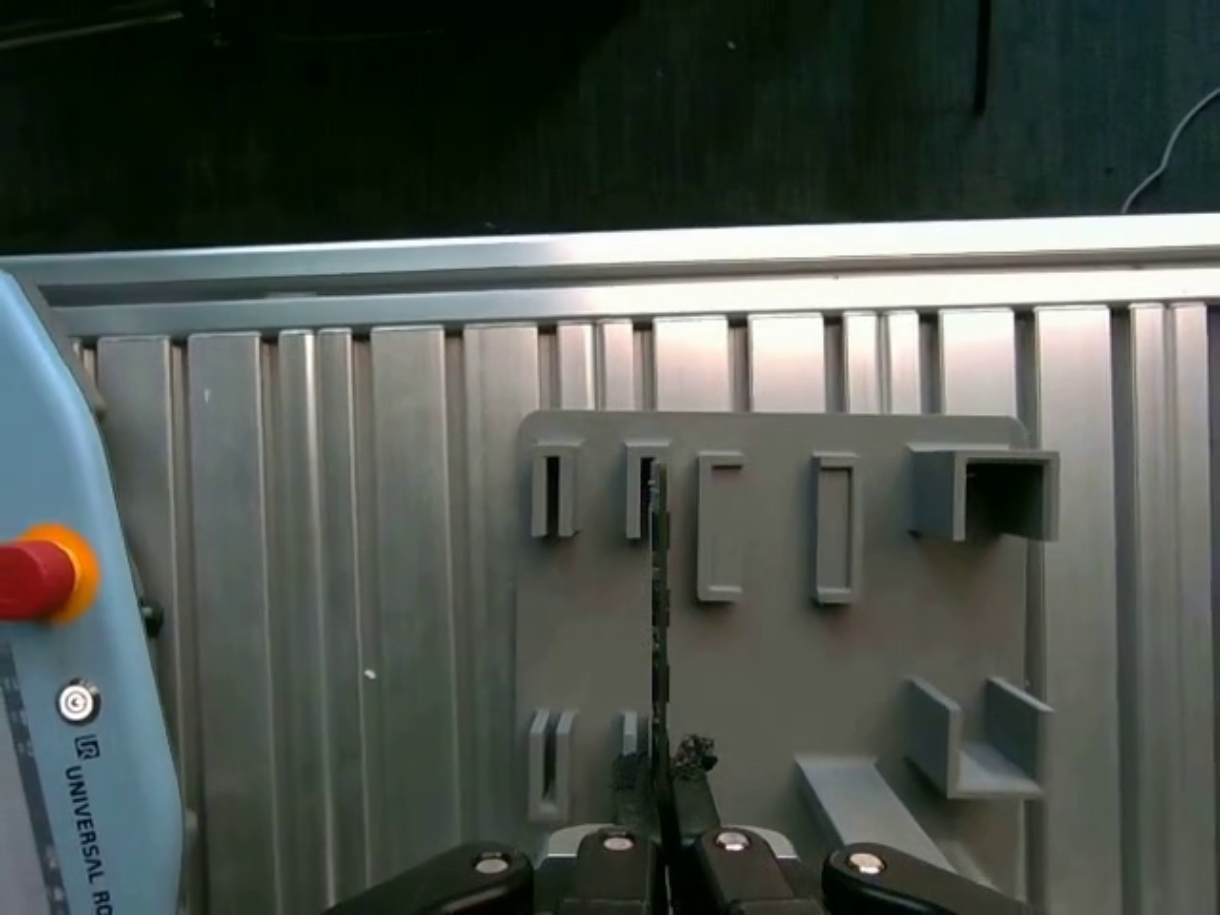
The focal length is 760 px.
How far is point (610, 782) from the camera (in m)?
0.312
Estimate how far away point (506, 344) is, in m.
0.316
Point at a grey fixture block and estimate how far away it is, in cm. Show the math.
Location: (1001, 763)
Edge pixels: (908, 737), (1045, 737)
Size in pixels = 1045 − 908 = 137 px
True size ≈ 4.9 cm
Depth = focal length × true size ÷ size in pixels = 760 × 4.9 ÷ 137 = 27.2 cm
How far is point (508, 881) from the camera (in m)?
0.096
